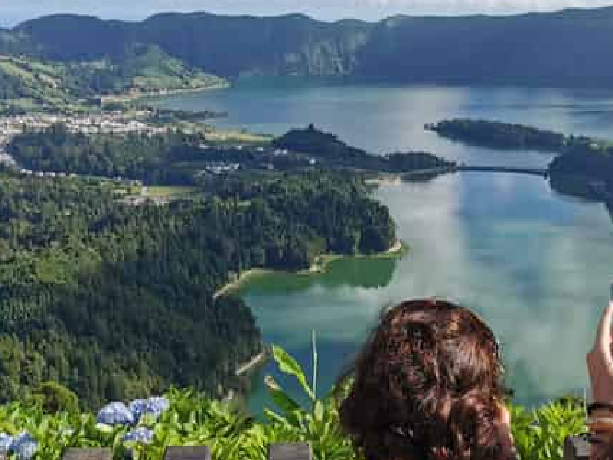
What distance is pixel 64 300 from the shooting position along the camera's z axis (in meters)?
60.4

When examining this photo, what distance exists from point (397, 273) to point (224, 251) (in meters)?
14.6

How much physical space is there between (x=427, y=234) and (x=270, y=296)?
15.3 metres

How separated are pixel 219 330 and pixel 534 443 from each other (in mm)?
52734

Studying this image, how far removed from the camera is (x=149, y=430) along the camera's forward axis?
2.20 meters

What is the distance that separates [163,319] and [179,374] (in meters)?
7.41

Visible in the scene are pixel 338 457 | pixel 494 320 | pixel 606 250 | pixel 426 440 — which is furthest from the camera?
pixel 606 250

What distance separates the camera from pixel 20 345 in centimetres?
5280

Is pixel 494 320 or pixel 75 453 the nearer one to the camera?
pixel 75 453

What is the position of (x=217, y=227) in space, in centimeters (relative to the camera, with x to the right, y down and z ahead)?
(-710, -22, 7574)

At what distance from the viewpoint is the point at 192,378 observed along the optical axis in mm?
48865

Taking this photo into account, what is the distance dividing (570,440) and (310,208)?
77.8 meters

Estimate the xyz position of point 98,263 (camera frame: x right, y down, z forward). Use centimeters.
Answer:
(-1503, 240, 6915)

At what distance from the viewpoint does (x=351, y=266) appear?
70.2m

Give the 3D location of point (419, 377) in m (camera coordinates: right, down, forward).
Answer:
(0.15, 0.19, 1.26)

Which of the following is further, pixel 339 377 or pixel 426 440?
pixel 339 377

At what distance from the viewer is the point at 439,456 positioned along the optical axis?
1262mm

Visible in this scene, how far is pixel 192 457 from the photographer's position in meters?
1.48

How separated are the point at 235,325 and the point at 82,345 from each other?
28.1ft

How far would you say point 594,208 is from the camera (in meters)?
79.5

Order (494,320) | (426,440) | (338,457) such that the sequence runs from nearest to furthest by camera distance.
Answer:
1. (426,440)
2. (338,457)
3. (494,320)

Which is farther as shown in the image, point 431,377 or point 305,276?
point 305,276

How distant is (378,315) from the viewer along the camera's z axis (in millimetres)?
1355
